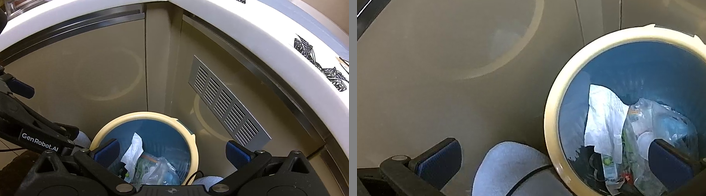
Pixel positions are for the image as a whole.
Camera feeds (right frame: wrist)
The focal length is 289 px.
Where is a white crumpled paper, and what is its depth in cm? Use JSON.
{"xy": [603, 118], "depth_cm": 53.4}
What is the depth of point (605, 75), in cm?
50.7
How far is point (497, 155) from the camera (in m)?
0.43
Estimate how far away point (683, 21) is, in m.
0.43
